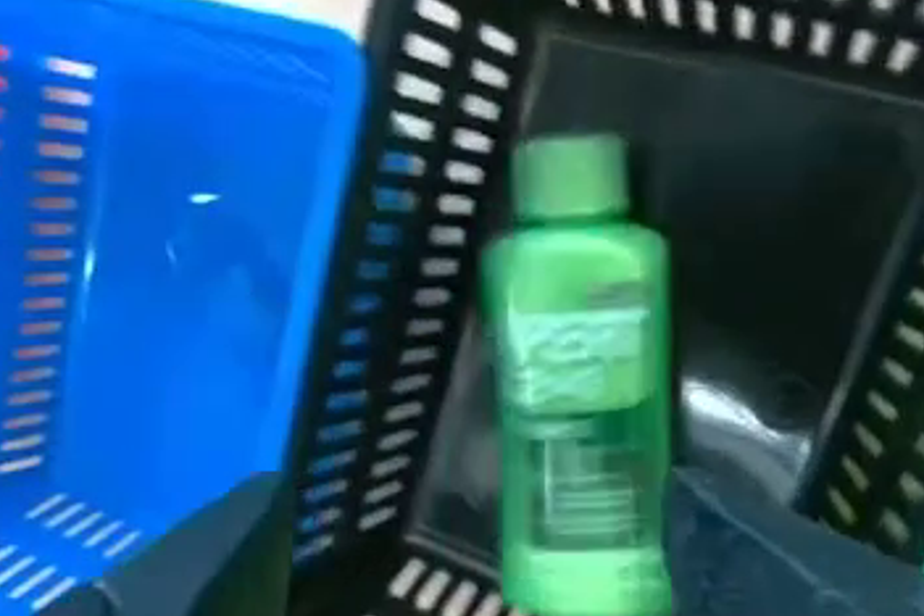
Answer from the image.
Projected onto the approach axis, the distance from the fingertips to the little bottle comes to 6.4 centimetres.
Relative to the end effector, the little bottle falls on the right.
